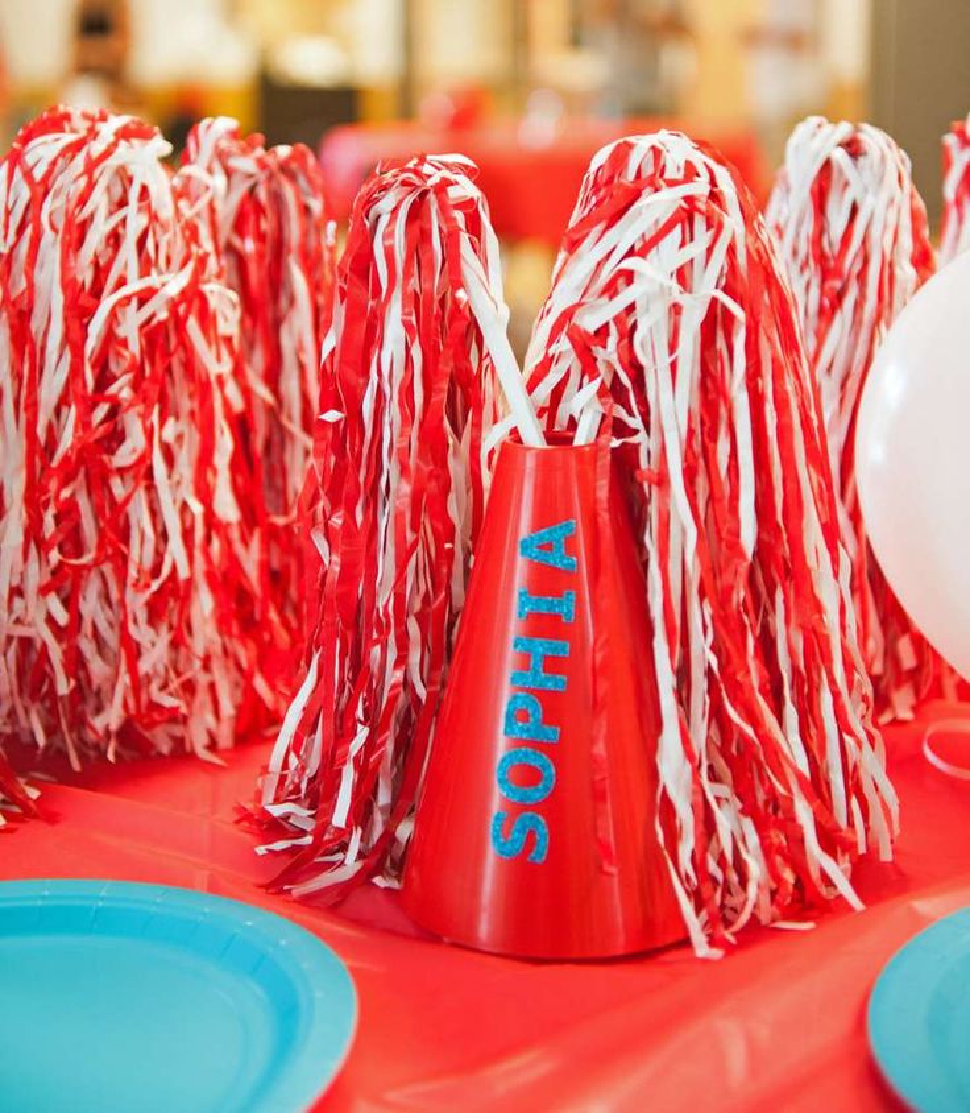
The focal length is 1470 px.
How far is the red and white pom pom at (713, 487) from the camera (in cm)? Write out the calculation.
Opposite edges: (625, 136), (852, 906)
Actual size ≈ 38.8 cm
Size in pixels = sqrt((852 - 625)^2 + (906 - 136)^2) = 803 px
Depth = focal length * actual size / size in pixels = 1470 * 38.8 / 803 = 71.0 cm
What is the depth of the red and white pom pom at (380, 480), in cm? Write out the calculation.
Opposite edges: (445, 154), (338, 894)
Actual size ≈ 39.3 cm
Size in pixels = sqrt((445 - 338)^2 + (894 - 154)^2) = 748 px
Depth = focal length * actual size / size in pixels = 1470 * 39.3 / 748 = 77.2 cm
